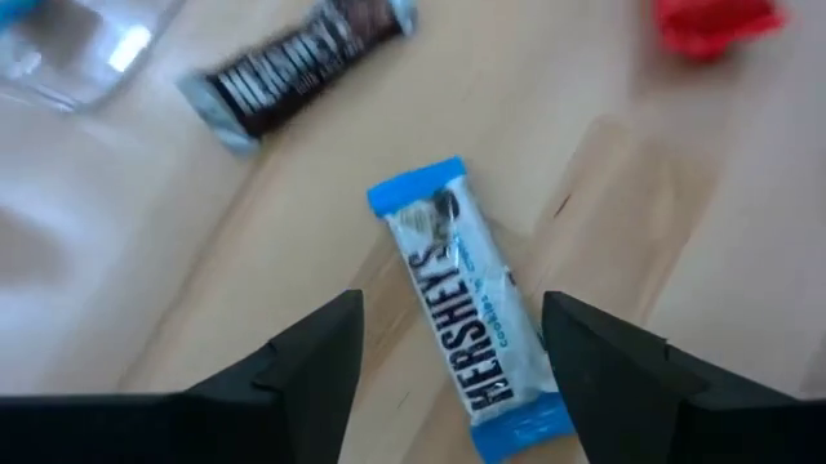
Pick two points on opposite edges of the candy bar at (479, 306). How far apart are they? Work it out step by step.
Actual size ≈ 2.8 cm
Edges: (432, 327), (517, 290)
Size in pixels = √((517 − 432)² + (327 − 290)²) = 93 px
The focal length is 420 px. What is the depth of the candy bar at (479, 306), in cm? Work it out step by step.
Depth = focal length × actual size ÷ size in pixels = 420 × 2.8 ÷ 93 = 12.6 cm
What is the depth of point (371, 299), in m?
0.14
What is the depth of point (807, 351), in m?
0.12
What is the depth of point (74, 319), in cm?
15.4
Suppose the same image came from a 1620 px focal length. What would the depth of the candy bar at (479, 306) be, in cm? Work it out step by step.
Depth = focal length × actual size ÷ size in pixels = 1620 × 2.8 ÷ 93 = 48.8 cm
